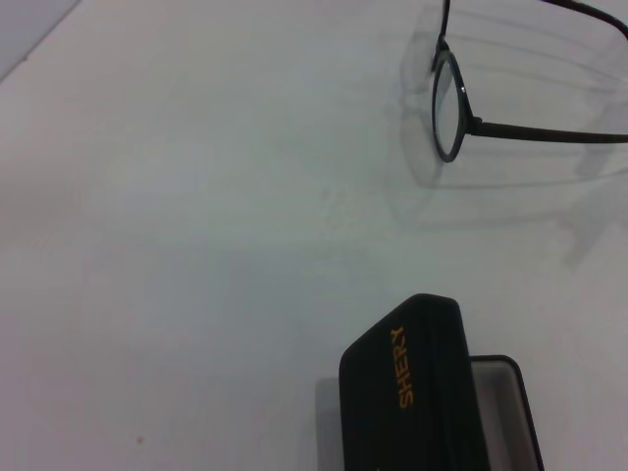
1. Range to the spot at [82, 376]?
Its depth is about 27.9 cm.
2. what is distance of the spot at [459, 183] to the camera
I'd estimate 34.5 cm.
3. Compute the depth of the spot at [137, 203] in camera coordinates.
I'd estimate 33.7 cm.
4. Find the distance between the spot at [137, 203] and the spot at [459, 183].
I get 18.3 cm.
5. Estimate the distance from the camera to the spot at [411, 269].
It's 31.2 cm away.
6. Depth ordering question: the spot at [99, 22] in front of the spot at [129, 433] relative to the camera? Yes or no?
No
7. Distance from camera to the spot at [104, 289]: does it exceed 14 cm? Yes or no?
Yes
